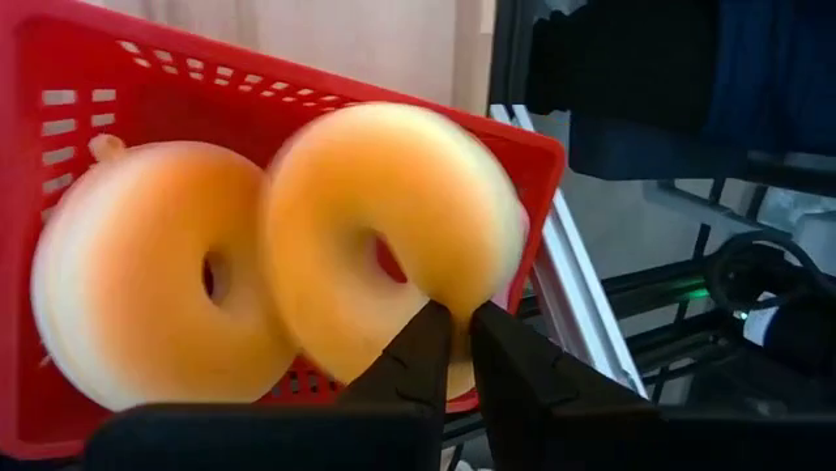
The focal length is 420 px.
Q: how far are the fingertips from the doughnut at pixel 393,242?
2.6 centimetres.
